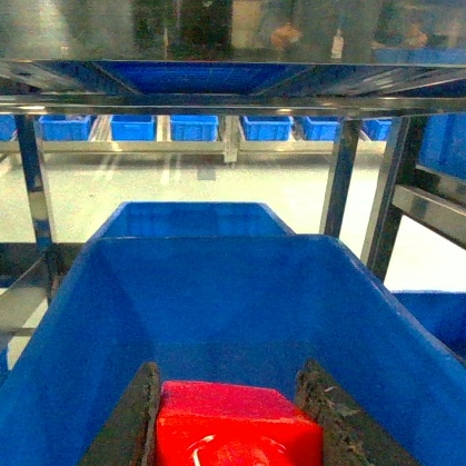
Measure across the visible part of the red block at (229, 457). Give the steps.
True size ≈ 3.0 cm
Edges: (157, 457), (320, 457)
Size in the image = 320 - 157 = 163 px
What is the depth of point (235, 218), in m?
1.025
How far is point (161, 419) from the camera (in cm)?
8.1
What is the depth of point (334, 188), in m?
0.978
